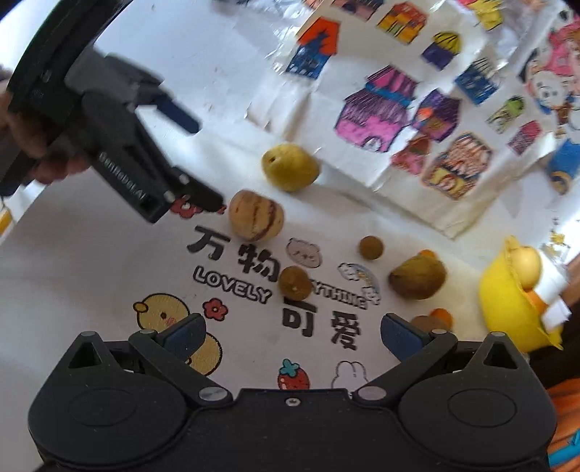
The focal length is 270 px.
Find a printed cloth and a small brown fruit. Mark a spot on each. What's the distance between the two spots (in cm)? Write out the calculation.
Printed cloth: pixel (108, 275), depth ≈ 16.8 cm
Small brown fruit: pixel (294, 282), depth ≈ 21.7 cm
Gap across the image ≈ 14.0 cm
Depth gap = 21.7 - 16.8 = 4.9 cm
Straight-line distance = √(gap across the image² + depth gap²) = √(14.0² + 4.9²) = 14.8 cm
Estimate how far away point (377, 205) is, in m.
0.372
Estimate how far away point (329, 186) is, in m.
0.360
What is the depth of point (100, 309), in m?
0.151
